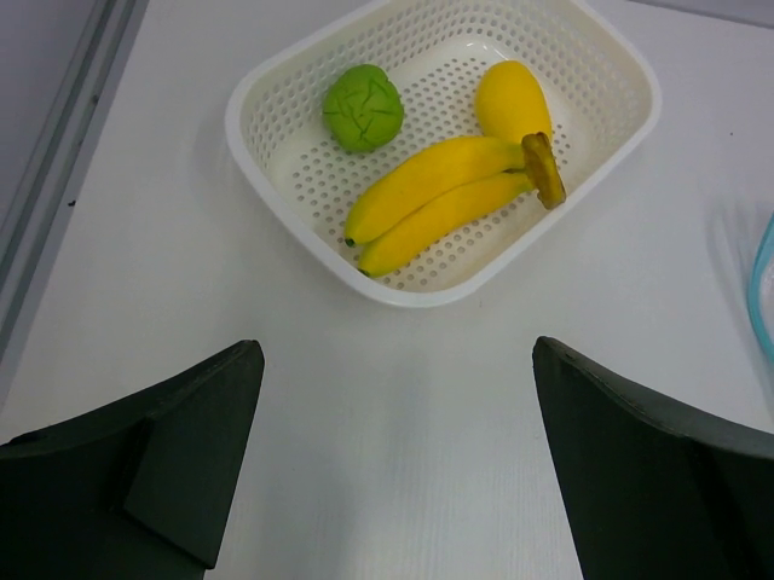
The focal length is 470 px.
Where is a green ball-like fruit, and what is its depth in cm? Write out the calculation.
Position in the image: (360, 105)
Endpoints: (339, 77), (386, 143)
Span in the image = sqrt((386 - 339)^2 + (143 - 77)^2) = 81 px
True span: about 6.7 cm
Depth = focal length * true span / span in the image = 470 * 6.7 / 81 = 38.9 cm
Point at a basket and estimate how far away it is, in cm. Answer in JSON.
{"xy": [433, 45], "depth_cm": 49.3}
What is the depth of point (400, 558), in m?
0.334
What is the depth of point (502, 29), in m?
0.506
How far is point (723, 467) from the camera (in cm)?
6.2
